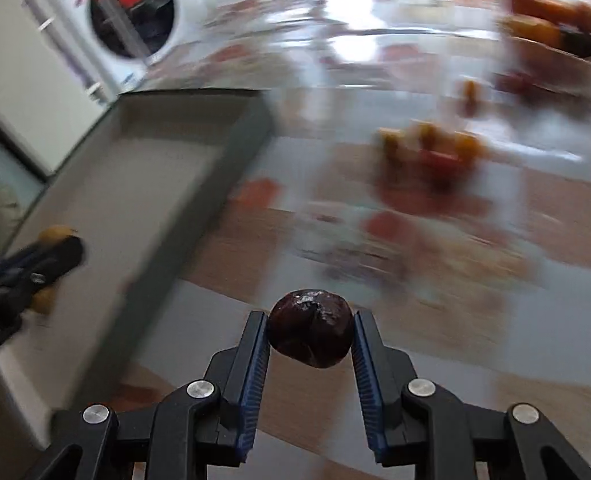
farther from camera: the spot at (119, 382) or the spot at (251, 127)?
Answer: The more distant is the spot at (251, 127).
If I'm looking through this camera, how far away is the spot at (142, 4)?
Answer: The depth is 1.183 m.
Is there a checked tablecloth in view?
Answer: yes
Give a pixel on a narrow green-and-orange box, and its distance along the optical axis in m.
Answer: I can't answer that: there isn't a narrow green-and-orange box in the photo.
